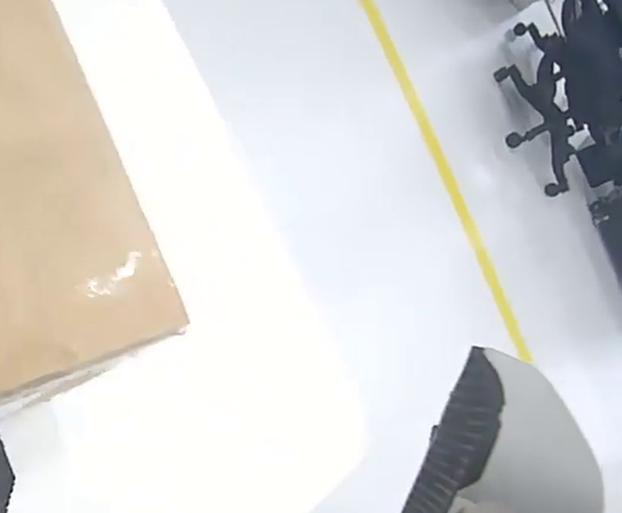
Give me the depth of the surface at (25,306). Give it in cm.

18.9 cm.

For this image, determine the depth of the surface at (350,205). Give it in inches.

69.5 in.

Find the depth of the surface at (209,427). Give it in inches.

16.1 in.

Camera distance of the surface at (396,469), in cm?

153.2 cm.

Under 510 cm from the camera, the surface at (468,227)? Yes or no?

Yes.

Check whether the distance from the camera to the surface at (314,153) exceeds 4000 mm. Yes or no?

No.

